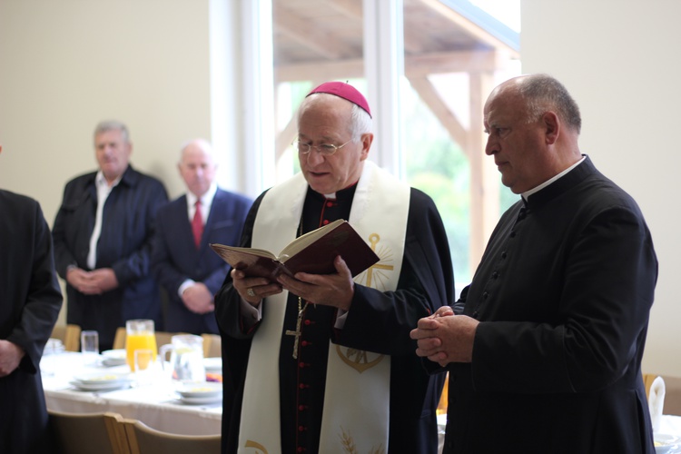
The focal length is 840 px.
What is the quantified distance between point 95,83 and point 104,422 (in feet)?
15.0

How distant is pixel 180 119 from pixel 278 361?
164 inches

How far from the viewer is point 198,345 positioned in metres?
3.96

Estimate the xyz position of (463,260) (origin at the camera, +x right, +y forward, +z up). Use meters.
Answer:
(0.85, 5.80, -0.23)

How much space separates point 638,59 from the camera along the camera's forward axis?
4.44 meters

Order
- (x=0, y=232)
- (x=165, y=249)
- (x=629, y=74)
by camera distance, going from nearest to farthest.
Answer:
(x=0, y=232)
(x=629, y=74)
(x=165, y=249)

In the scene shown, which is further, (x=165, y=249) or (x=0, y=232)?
(x=165, y=249)

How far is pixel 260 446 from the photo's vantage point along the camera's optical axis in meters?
2.74

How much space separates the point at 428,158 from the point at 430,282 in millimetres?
3261

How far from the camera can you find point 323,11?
6281 mm

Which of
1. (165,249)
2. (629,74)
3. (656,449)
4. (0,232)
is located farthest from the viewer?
(165,249)

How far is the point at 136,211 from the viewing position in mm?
6441

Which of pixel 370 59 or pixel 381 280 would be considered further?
pixel 370 59

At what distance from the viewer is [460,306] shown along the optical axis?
248 cm

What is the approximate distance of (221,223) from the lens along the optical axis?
5.89 metres

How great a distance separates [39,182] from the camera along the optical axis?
7504 mm

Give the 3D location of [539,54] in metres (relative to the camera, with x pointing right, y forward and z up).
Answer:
(1.12, 4.75, 0.97)

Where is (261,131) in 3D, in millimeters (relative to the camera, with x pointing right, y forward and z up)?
(-617, 6641, 753)

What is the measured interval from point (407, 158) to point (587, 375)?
165 inches

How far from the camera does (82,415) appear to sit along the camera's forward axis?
10.3ft

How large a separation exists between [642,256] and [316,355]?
1143mm

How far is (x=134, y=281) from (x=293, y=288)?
13.5 feet

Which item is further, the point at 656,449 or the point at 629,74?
the point at 629,74
